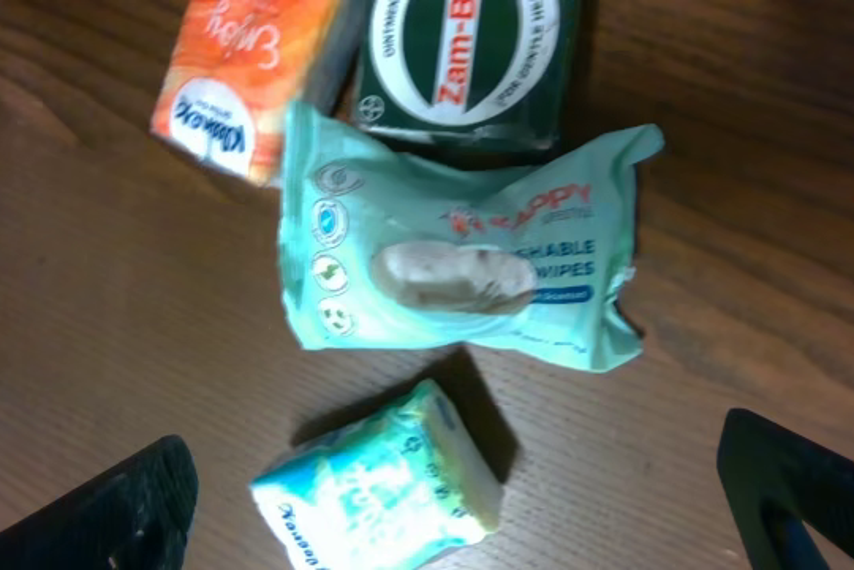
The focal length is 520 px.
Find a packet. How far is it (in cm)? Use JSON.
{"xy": [438, 255], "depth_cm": 14.7}
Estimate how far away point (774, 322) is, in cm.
16.0
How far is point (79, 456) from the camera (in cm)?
23.0
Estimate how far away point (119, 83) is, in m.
0.205
